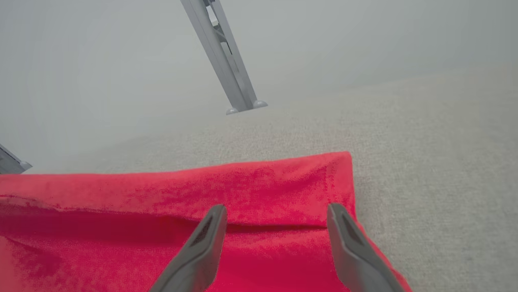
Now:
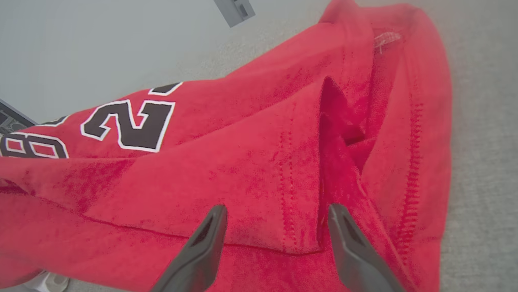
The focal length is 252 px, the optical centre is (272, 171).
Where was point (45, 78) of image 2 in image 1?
[21, 108]
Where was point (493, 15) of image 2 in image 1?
[507, 220]
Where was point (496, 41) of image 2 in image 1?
[513, 262]
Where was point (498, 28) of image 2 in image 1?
[514, 243]
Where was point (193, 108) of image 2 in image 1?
hidden
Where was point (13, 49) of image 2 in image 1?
out of view
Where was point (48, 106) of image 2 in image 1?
[17, 135]
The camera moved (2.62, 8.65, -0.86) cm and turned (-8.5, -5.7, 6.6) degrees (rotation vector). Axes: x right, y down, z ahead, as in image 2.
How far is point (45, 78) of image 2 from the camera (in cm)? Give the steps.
Match in image 1: (21, 108)
Lens distortion: too large to triangulate
Depth by eye ≈ 82.7 cm
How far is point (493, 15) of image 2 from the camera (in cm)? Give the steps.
Match in image 1: (507, 220)
Lens distortion: too large to triangulate
Depth by eye ≈ 14.6 cm
